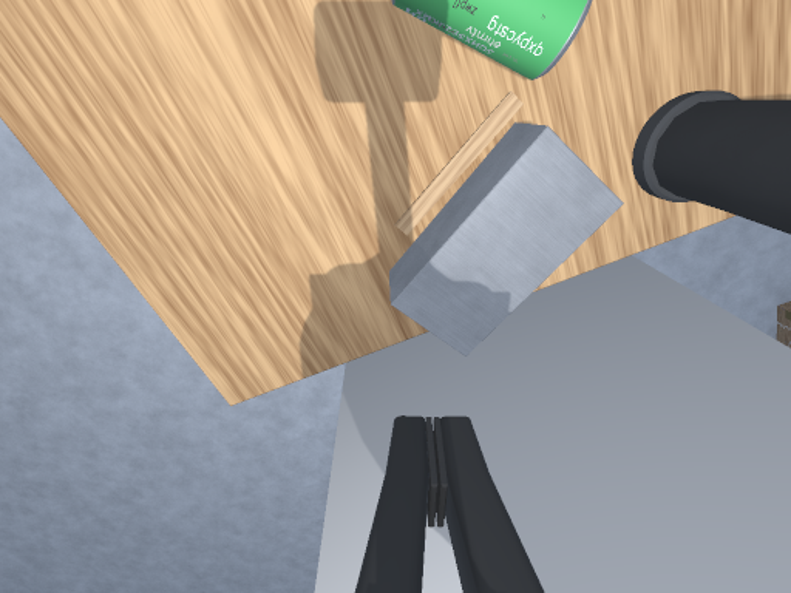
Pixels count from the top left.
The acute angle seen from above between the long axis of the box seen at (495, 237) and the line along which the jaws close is 51 deg.
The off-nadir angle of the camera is 26 deg.
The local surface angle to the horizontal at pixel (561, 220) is 0 deg.
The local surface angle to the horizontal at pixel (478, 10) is 36 deg.
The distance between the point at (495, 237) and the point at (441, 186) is 82 millimetres.
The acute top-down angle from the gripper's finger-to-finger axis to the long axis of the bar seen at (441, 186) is 49 deg.
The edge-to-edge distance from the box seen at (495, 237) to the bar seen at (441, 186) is 6 millimetres.
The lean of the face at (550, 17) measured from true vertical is 81 deg.
